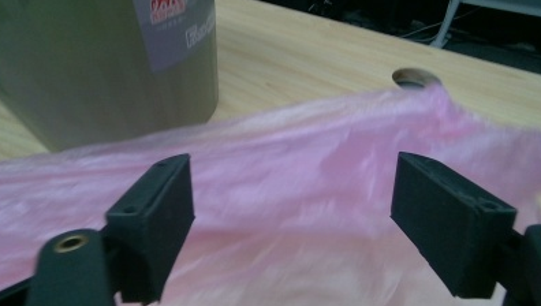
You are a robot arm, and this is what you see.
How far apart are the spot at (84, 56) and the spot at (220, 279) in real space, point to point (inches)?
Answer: 5.7 inches
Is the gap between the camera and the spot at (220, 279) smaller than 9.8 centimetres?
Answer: No
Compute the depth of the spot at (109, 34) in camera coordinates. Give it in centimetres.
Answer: 15.6 centimetres
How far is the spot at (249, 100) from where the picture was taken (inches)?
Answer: 11.2 inches
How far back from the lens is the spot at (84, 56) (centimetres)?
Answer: 15.8 centimetres
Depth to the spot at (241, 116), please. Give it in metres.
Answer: 0.260 metres
